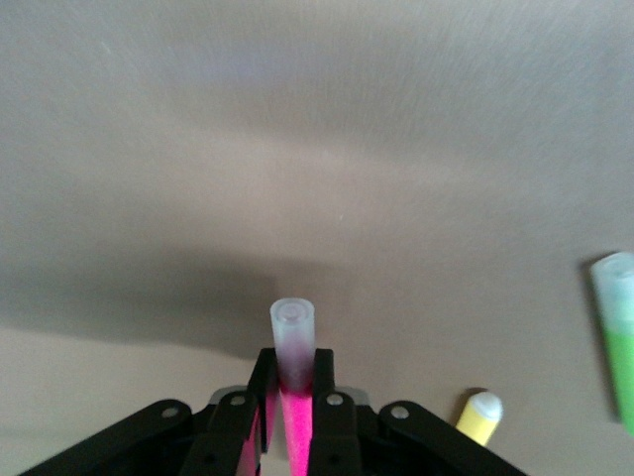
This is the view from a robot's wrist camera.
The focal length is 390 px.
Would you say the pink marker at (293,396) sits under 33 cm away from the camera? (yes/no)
yes
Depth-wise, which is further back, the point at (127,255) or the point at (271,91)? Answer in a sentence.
That would be the point at (127,255).
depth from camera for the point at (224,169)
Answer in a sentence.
Its depth is about 12.7 cm.
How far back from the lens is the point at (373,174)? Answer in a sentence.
I'd estimate 13.0 cm.
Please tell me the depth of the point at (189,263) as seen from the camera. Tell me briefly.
Estimated at 14.6 cm.
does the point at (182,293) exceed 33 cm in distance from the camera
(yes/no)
no
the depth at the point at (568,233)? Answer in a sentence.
That's 14.6 cm.
